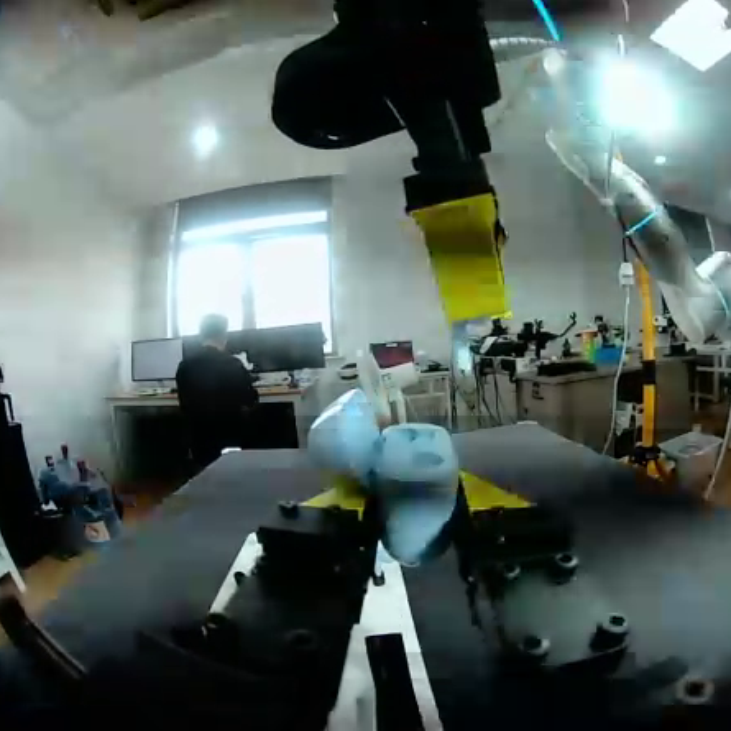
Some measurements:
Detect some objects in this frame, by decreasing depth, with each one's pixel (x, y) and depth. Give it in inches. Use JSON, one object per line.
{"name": "computer monitor", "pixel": [293, 347], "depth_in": 95.4}
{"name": "computer monitor", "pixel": [396, 354], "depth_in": 95.1}
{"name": "computer monitor", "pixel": [191, 344], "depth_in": 91.0}
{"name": "computer monitor", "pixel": [151, 360], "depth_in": 86.8}
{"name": "wooden desk", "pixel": [120, 404], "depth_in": 72.8}
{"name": "wooden desk", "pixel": [575, 406], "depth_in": 57.9}
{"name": "white storage box", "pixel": [694, 454], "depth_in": 48.5}
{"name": "yellow metal pole", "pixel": [648, 439], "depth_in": 34.0}

